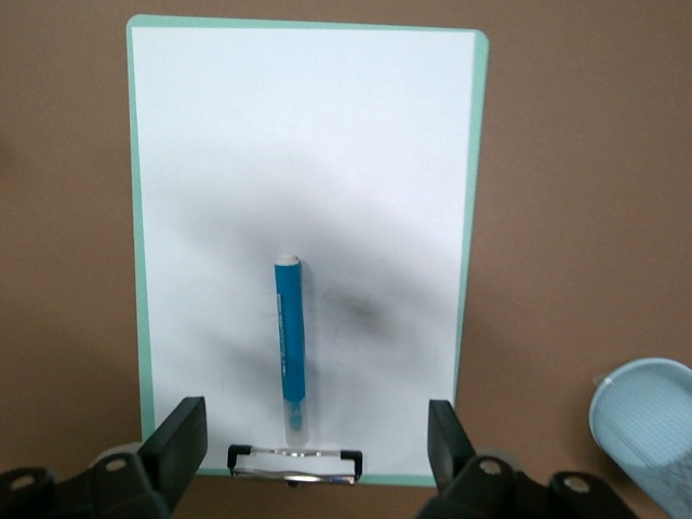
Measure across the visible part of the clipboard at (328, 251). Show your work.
True size ~ 22.1 cm
Edge pixels: (135, 243), (467, 258)
Size in the image = sqrt((467 - 135)**2 + (258 - 243)**2) = 332 px
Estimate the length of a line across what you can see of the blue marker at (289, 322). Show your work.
True size ~ 13.6 cm
Edge pixels: (286, 255), (297, 446)
Size in the image = sqrt((297 - 286)**2 + (446 - 255)**2) = 191 px
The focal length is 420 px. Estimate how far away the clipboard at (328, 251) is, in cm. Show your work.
Distance from the camera = focal length * true size / size in the image = 420 * 22.1 / 332 = 28.0 cm
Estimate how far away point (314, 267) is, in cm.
27.8
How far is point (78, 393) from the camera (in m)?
0.30
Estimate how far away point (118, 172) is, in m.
0.27
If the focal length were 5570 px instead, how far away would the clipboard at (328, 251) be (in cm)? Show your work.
Distance from the camera = focal length * true size / size in the image = 5570 * 22.1 / 332 = 370.8 cm
